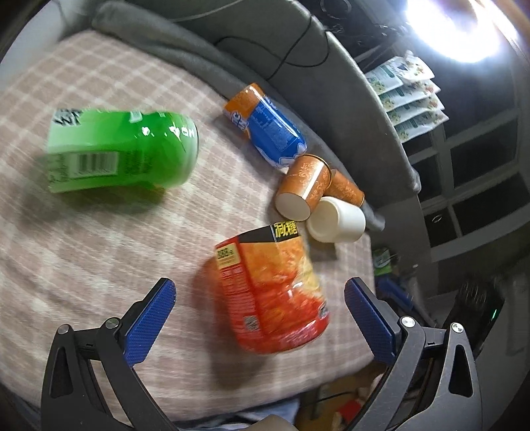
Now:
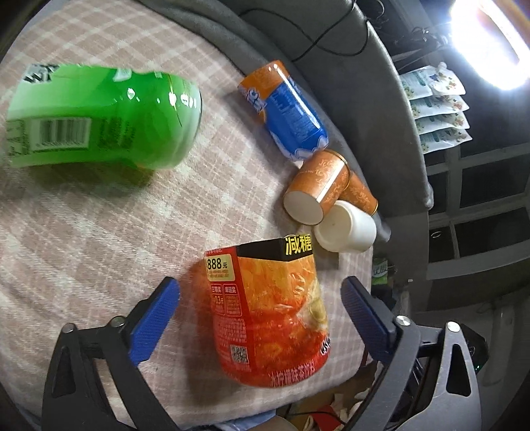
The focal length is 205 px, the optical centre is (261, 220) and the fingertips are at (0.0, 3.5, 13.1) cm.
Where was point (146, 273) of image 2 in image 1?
[169, 271]
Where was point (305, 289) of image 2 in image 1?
[296, 263]
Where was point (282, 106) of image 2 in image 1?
[262, 123]
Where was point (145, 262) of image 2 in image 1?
[167, 262]
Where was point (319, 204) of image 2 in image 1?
[305, 201]
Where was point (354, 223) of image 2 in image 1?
[340, 215]
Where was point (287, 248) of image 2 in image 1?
[276, 232]
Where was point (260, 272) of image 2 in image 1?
[258, 252]
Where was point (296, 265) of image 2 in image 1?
[285, 244]
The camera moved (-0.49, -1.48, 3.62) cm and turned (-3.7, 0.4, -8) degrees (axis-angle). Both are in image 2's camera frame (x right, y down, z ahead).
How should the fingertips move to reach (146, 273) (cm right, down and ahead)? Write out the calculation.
In image 1: (169, 271)
Lens distortion: too large to triangulate
Estimated depth: about 11.9 cm
Right of the camera: about -7.7 cm
Down from the camera: about 3.6 cm
Offset = (right, down, depth) - fingertips = (-7.7, 3.6, 11.9) - (0.0, 3.5, 13.1) = (-7.7, 0.1, -1.2) cm
Would closing now pinch that exact spot? no
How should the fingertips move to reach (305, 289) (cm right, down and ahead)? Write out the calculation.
In image 1: (296, 263)
Lens distortion: too large to triangulate
Estimated depth: about 11.1 cm
Right of the camera: about 2.5 cm
Down from the camera: about 4.0 cm
Offset = (right, down, depth) - fingertips = (2.5, 4.0, 11.1) - (0.0, 3.5, 13.1) = (2.5, 0.5, -2.0) cm
Would closing now pinch that exact spot? maybe
